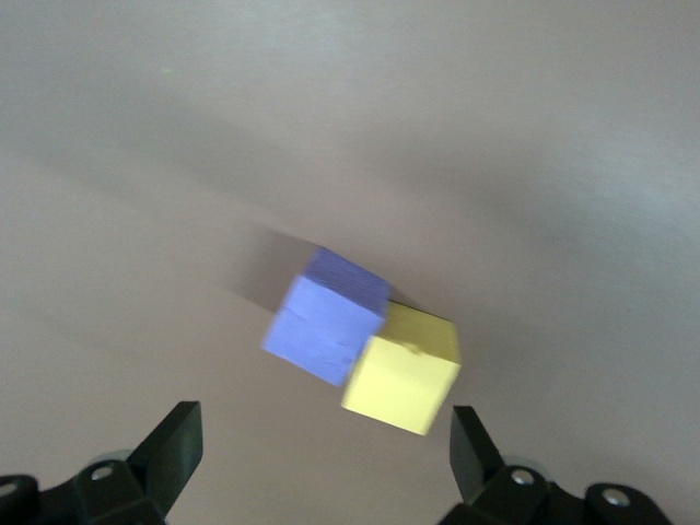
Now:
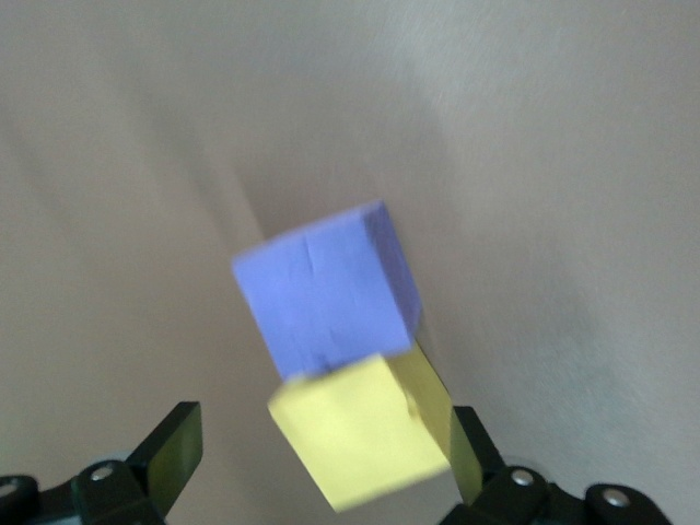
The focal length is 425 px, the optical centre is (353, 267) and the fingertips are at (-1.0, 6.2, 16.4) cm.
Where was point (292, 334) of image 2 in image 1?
[321, 359]
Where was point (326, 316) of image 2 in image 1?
[330, 336]
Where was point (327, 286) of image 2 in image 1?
[318, 321]
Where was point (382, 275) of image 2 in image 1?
[342, 297]
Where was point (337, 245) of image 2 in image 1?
[306, 298]
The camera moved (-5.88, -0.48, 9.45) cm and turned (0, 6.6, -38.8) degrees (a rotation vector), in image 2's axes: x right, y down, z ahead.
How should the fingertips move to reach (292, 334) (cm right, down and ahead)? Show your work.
Same point in image 1: (321, 359)
Lens distortion: small
Corrected for the turn = (321, 359) rotated by (0, -6.6, 38.8) degrees = (223, 304)
Disparity in x = 223 - 292 = -69 px
Pixels from centre = 223 - 353 = -130 px
Depth = (focal length * move right - pixels from centre * move ahead) / disparity = (425 * (-5.88) - (-130) * 9.45) / (-69) = (-2499 - (-1228.5)) / (-69) = -1270.5 / (-69) = 18.4 cm
Right of the camera = (x - centre x) * depth / focal length = (292 - 353) * 18.4 / 425 = -2.6 cm
Down from the camera = (y - centre y) * depth / focal length = (334 - 267) * 18.4 / 425 = 2.9 cm
From the fingertips = (right, down, depth) - fingertips = (-2.6, 2.9, 18.4) - (-1.0, 6.2, 16.4) = (-1.6, -3.3, 2.0) cm
Is that point where the fingertips would close? no
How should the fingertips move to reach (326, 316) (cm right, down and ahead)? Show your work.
Same point in image 1: (330, 336)
Lens distortion: small
Corrected for the turn = (330, 336) rotated by (0, -6.6, 38.8) degrees = (245, 291)
Disparity in x = 245 - 326 = -81 px
Pixels from centre = 245 - 353 = -108 px
Depth = (focal length * move right - pixels from centre * move ahead) / disparity = (425 * (-5.88) - (-108) * 9.45) / (-81) = (-2499 - (-1020.6)) / (-81) = -1478.4 / (-81) = 18.3 cm
Right of the camera = (x - centre x) * depth / focal length = (326 - 353) * 18.3 / 425 = -1.2 cm
Down from the camera = (y - centre y) * depth / focal length = (316 - 267) * 18.3 / 425 = 2.1 cm
From the fingertips = (right, down, depth) - fingertips = (-1.2, 2.1, 18.3) - (-1.0, 6.2, 16.4) = (-0.2, -4.1, 1.9) cm
Is that point where the fingertips would close? no
